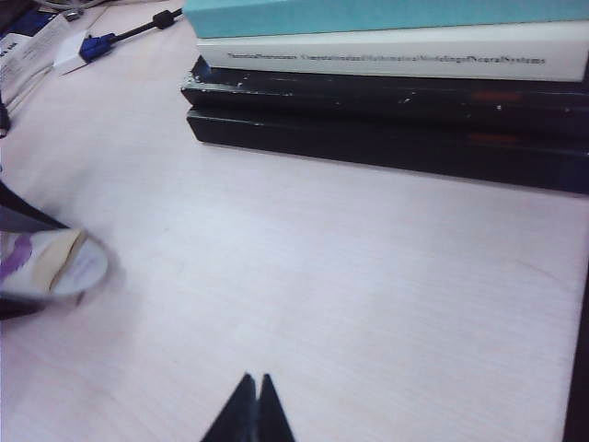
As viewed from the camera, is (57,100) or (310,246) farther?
(57,100)

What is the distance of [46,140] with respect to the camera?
1.467 feet

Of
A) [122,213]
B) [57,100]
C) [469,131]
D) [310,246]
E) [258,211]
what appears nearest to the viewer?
[469,131]

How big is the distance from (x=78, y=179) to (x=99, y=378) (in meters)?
0.202

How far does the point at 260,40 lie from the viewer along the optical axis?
0.921ft

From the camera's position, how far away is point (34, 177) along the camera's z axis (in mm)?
415

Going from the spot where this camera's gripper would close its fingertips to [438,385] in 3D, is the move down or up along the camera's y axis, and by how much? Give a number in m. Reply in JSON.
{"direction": "down", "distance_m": 0.041}

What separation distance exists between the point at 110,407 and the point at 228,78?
232 millimetres

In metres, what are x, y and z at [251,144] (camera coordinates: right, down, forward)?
(-0.038, -0.059, 0.326)

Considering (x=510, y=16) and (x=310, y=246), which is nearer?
(x=510, y=16)

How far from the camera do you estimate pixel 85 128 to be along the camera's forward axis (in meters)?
0.436

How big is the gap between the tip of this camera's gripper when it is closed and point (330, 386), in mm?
131

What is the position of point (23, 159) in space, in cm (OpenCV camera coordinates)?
(-29.0, -6.3, 44.1)

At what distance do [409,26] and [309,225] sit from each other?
0.426ft

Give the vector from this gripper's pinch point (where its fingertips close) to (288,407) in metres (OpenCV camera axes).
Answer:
(0.003, 0.059, 0.120)

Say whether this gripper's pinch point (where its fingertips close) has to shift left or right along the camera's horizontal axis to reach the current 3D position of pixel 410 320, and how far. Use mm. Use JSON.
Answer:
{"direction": "right", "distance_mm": 67}

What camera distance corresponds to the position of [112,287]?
301 mm

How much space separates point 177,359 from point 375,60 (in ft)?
0.704

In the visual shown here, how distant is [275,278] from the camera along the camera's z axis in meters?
0.260

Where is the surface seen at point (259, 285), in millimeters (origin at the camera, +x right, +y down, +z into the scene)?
(-25, 41, 261)

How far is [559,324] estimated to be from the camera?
19.6 cm

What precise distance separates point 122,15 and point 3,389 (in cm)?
48.3

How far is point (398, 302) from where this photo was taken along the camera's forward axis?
227mm

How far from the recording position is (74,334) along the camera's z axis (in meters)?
0.289

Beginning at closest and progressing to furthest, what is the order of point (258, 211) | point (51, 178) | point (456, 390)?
point (456, 390), point (258, 211), point (51, 178)

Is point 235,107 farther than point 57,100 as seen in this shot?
No

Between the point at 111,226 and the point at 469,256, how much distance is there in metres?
0.268
